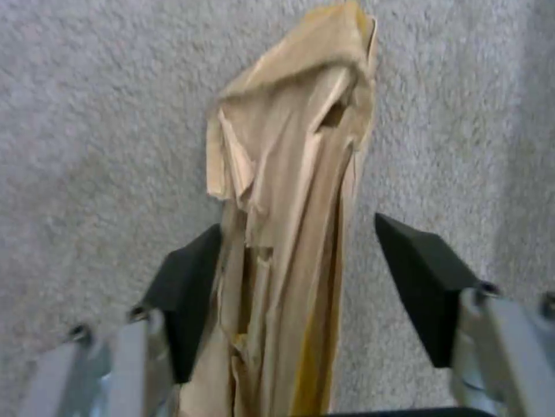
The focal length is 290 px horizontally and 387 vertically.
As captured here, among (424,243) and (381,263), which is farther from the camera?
(381,263)

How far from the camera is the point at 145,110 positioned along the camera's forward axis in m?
0.140

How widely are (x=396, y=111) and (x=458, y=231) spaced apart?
68 mm

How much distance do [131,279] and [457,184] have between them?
187 millimetres

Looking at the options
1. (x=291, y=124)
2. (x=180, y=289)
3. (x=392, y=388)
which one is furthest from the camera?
(x=392, y=388)

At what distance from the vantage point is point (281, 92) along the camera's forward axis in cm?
11.9

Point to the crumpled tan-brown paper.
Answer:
(289, 191)

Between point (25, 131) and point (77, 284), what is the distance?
5.8 centimetres

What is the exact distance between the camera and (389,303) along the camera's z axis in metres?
0.164

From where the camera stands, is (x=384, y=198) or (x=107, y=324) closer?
(x=107, y=324)

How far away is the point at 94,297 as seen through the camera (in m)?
0.134

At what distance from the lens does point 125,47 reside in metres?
0.139

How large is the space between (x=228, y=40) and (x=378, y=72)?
3.34 inches

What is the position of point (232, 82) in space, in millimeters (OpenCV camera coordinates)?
(-21, -43, 134)

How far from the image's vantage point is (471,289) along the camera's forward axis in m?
0.075

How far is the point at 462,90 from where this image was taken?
6.79 inches

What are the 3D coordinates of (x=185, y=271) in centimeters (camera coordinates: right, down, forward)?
(-2.9, 1.6, 8.9)

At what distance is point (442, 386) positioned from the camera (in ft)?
0.552
